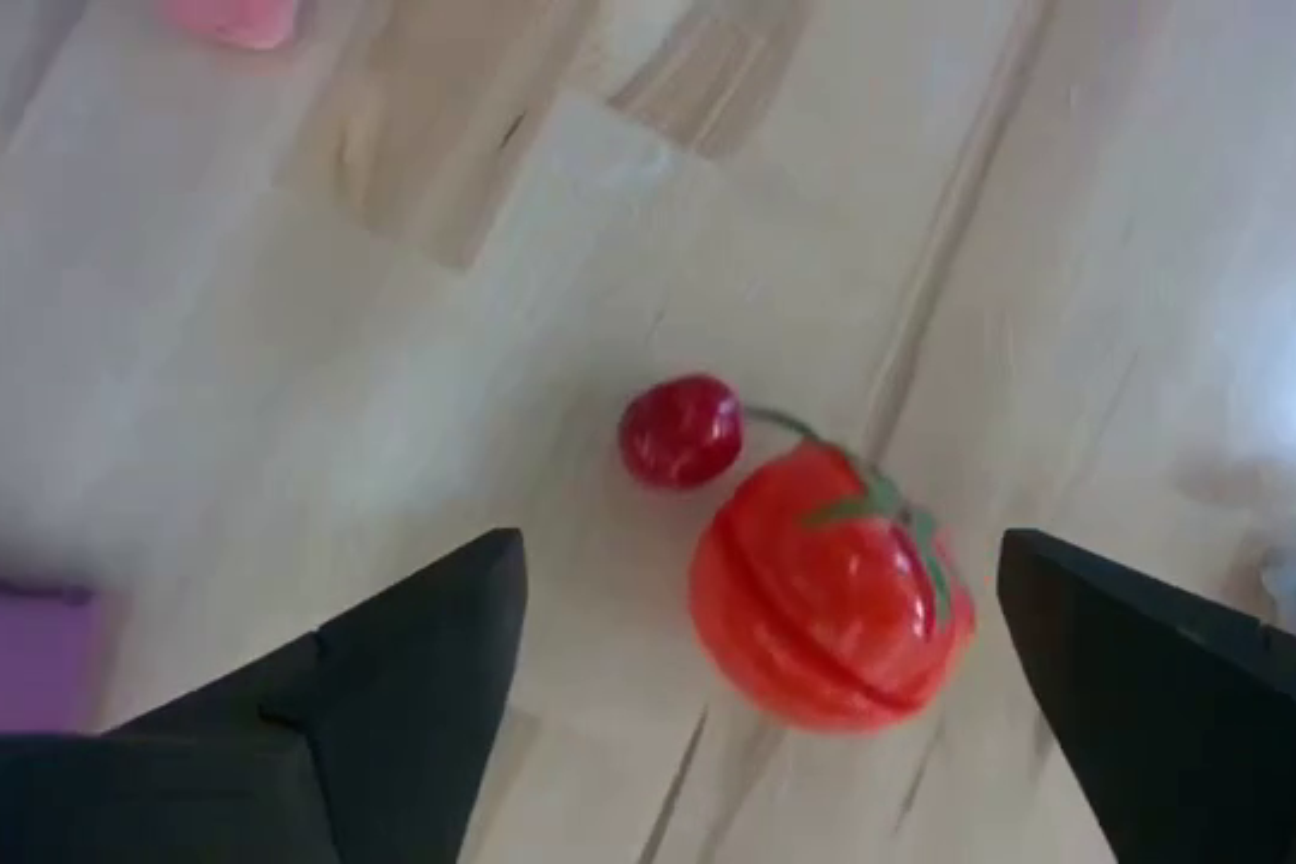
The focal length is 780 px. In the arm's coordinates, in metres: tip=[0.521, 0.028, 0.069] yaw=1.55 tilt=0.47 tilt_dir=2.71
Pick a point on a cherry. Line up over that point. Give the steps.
Cherry: at (680, 423)
Going straight down, the gripper lands at: (720, 541)
Offset right in the picture ≈ -0.007 m
Offset up in the picture ≈ 0.024 m
Picture right, in the arm's axes = (cos(yaw), sin(yaw)) = (cos(1.55), sin(1.55)) = (0.021, 1.000)
Picture up, in the arm's axes = (-sin(yaw), cos(yaw)) = (-1.000, 0.021)
Move = offset right · picture right + offset up · picture up = -0.007 · (0.021, 1.000) + 0.024 · (-1.000, 0.021) = (-0.024, -0.006) m
New position = tip + move = (0.521, 0.028) + (-0.024, -0.006) = (0.497, 0.022) m
Length of the move = √((-0.024)² + (-0.006)²) = 0.025 m
Already lined up (within 0.02 m)? 0.025 ≥ 0.02, so no
